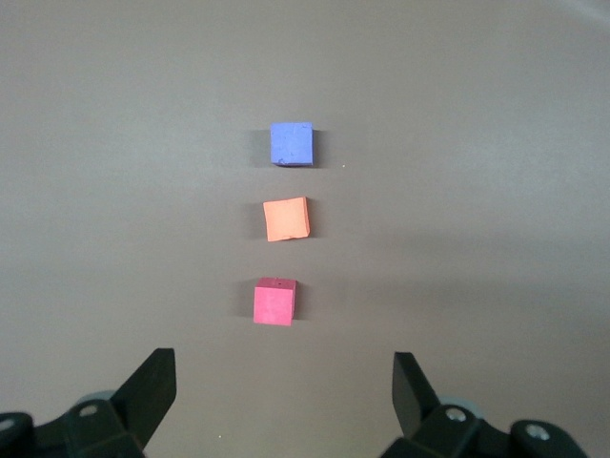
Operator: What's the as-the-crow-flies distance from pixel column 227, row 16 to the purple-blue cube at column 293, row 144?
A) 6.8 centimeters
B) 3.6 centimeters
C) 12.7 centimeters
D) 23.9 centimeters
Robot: D
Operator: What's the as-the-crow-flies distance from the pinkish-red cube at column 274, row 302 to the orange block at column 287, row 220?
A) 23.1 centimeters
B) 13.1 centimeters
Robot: B
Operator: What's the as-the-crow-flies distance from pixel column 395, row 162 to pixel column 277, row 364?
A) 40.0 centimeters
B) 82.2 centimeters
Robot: A
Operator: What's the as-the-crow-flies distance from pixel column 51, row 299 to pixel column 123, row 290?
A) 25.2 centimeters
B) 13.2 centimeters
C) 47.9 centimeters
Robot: B
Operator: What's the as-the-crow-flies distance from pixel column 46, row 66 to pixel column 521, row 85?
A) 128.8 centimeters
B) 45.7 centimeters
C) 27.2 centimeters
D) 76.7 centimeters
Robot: D
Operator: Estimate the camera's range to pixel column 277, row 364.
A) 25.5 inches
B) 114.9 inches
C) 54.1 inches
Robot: A
